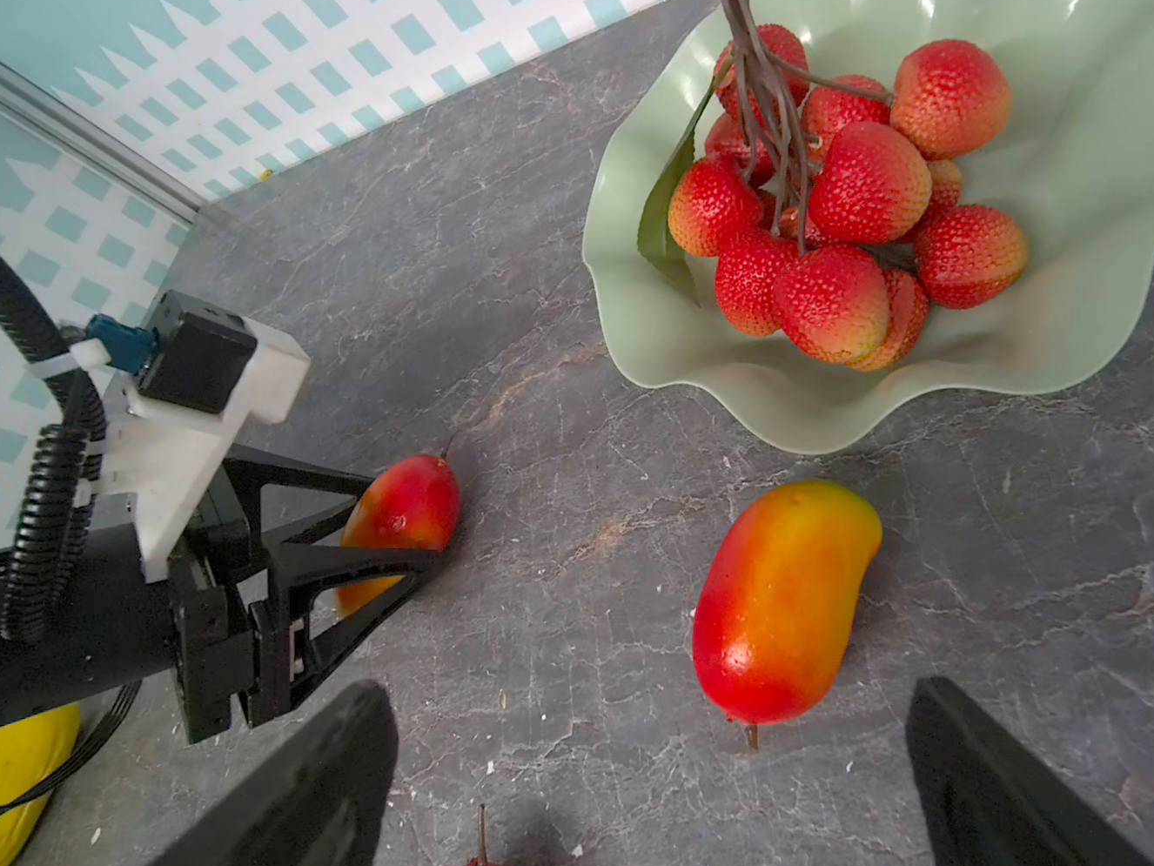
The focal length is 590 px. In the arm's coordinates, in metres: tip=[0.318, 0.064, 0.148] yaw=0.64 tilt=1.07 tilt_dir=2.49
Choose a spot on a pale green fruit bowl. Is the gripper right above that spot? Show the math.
Pale green fruit bowl: pixel (1131, 126)
Going straight down, the gripper lands at: (827, 741)
Error right in the picture ≈ 0.135 m
Error up in the picture ≈ 0.161 m
Picture right, in the arm's axes = (cos(yaw), sin(yaw)) = (cos(0.64), sin(0.64)) = (0.802, 0.597)
Picture up, in the arm's axes = (-sin(yaw), cos(yaw)) = (-0.597, 0.802)
Move = error right × picture right + error up × picture up = 0.135 × (0.802, 0.597) + 0.161 × (-0.597, 0.802) = (0.012, 0.210) m
Goal = tip + move = (0.318, 0.064) + (0.012, 0.210) = (0.330, 0.274) m
Length of the move = √(0.012² + 0.210²) = 0.210 m
Lined up (within 0.02 m)? 0.210 ≥ 0.02, so no
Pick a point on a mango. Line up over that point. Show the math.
Mango: pixel (783, 583)
Going straight down, the gripper lands at: (827, 741)
Error right in the picture ≈ 0.002 m
Error up in the picture ≈ 0.041 m
Picture right, in the arm's axes = (cos(yaw), sin(yaw)) = (cos(0.64), sin(0.64)) = (0.802, 0.597)
Picture up, in the arm's axes = (-sin(yaw), cos(yaw)) = (-0.597, 0.802)
Move = error right × picture right + error up × picture up = 0.002 × (0.802, 0.597) + 0.041 × (-0.597, 0.802) = (-0.023, 0.034) m
Goal = tip + move = (0.318, 0.064) + (-0.023, 0.034) = (0.295, 0.098) m
Length of the move = √((-0.023)² + 0.034²) = 0.041 m
Lined up before moving (within 0.02 m)? 0.041 ≥ 0.02, so no
